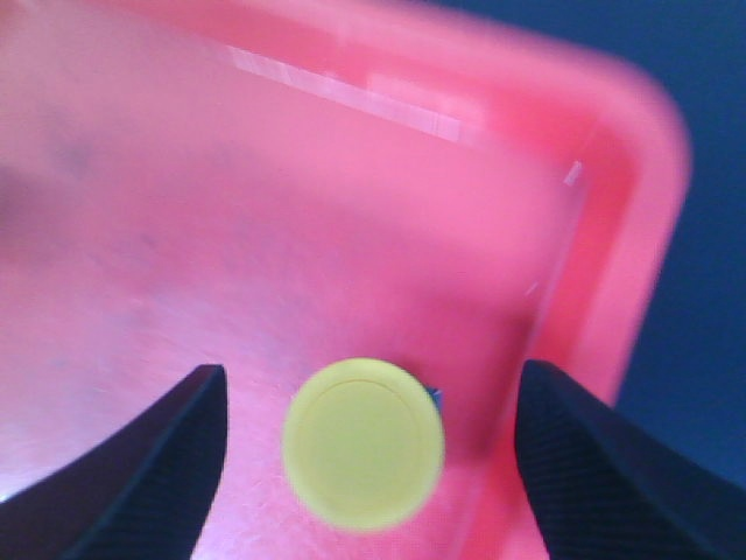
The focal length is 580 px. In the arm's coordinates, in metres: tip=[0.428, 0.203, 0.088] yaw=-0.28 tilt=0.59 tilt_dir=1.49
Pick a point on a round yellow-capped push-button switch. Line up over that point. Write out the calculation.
Round yellow-capped push-button switch: at (364, 446)
Spot straight below the gripper: (381, 401)
Error right in the picture ≈ -0.004 m
Error up in the picture ≈ -0.011 m
Picture right, in the arm's axes = (cos(yaw), sin(yaw)) = (cos(-0.28), sin(-0.28)) = (0.961, -0.276)
Picture up, in the arm's axes = (-sin(yaw), cos(yaw)) = (0.276, 0.961)
Move = error right · picture right + error up · picture up = -0.004 · (0.961, -0.276) + (-0.011) · (0.276, 0.961) = (-0.007, -0.009) m
New position = tip + move = (0.428, 0.203) + (-0.007, -0.009) = (0.421, 0.194) m
Distance to move = √((-0.007)² + (-0.009)²) = 0.011 m
Lined up already (within 0.02 m)? 0.011 < 0.02, so yes
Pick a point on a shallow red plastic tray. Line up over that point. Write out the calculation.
Shallow red plastic tray: at (273, 191)
Spot straight below the gripper: (381, 401)
Error right in the picture ≈ -0.054 m
Error up in the picture ≈ 0.082 m
Picture right, in the arm's axes = (cos(yaw), sin(yaw)) = (cos(-0.28), sin(-0.28)) = (0.961, -0.276)
Picture up, in the arm's axes = (-sin(yaw), cos(yaw)) = (0.276, 0.961)
Move = error right · picture right + error up · picture up = -0.054 · (0.961, -0.276) + 0.082 · (0.276, 0.961) = (-0.029, 0.094) m
New position = tip + move = (0.428, 0.203) + (-0.029, 0.094) = (0.399, 0.297) m
Distance to move = √((-0.029)² + 0.094²) = 0.098 m
Lined up already (within 0.02 m)? 0.098 ≥ 0.02, so no
